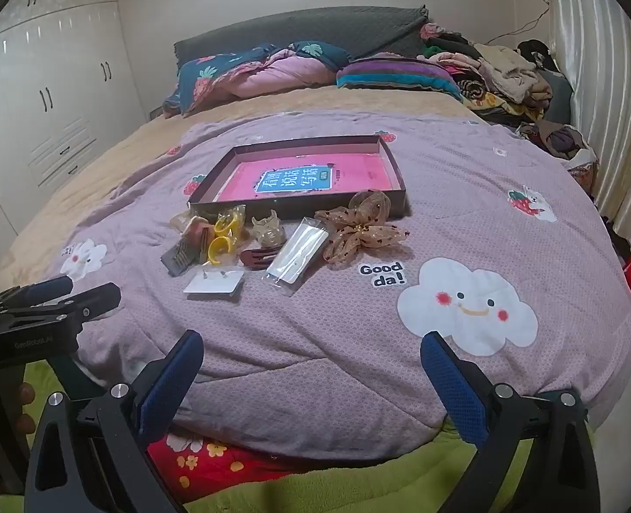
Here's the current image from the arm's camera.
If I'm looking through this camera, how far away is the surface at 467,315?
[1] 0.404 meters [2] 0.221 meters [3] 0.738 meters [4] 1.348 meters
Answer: [2] 0.221 meters
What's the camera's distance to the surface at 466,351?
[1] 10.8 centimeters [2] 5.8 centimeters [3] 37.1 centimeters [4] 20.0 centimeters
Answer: [4] 20.0 centimeters
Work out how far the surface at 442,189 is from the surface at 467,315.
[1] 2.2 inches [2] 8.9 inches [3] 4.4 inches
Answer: [2] 8.9 inches
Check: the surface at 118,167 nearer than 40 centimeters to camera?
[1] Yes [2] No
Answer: [2] No
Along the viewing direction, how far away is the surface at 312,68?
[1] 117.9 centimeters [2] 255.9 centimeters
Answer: [1] 117.9 centimeters
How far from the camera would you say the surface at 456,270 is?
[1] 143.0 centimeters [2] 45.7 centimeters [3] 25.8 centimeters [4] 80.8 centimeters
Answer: [3] 25.8 centimeters
